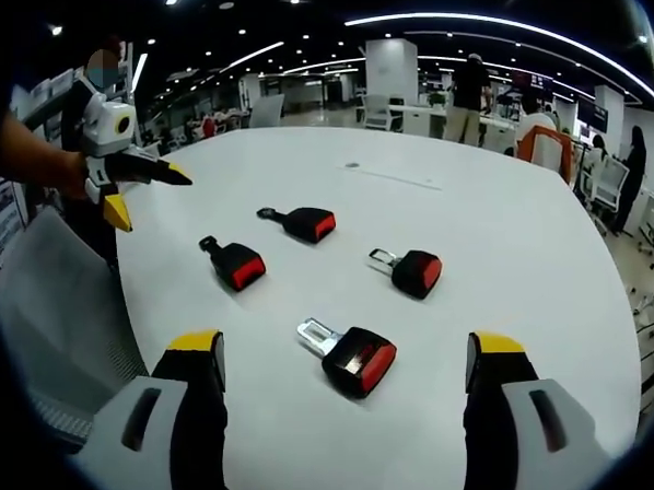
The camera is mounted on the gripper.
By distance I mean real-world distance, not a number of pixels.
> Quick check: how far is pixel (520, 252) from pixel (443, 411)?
28.8 cm
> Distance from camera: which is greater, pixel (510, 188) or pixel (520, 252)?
pixel (510, 188)
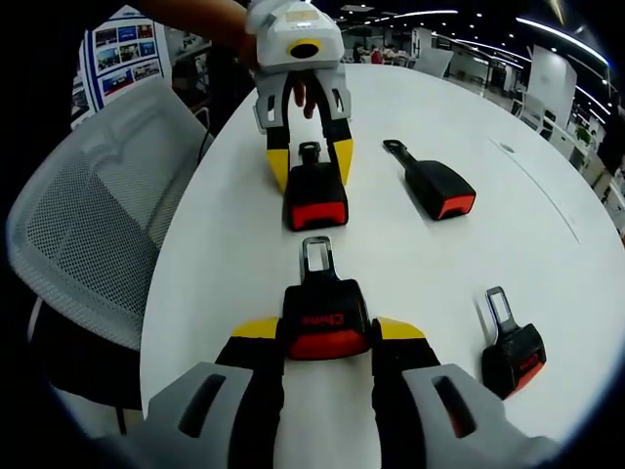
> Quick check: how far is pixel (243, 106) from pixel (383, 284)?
59.9 cm
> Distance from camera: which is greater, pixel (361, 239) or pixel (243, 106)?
pixel (243, 106)
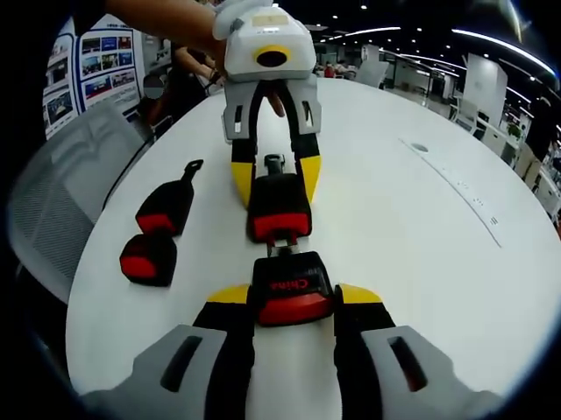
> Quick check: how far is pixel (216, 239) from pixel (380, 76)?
154.3 cm
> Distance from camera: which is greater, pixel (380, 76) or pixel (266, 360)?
pixel (380, 76)
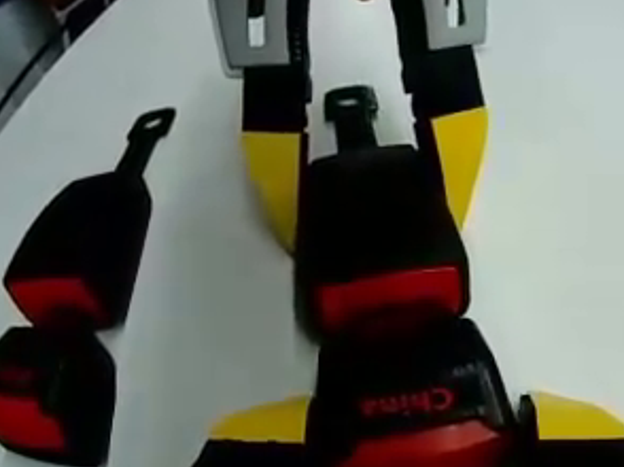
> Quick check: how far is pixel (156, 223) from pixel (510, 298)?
15.4 cm
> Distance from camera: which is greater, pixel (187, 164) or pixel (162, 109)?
pixel (162, 109)
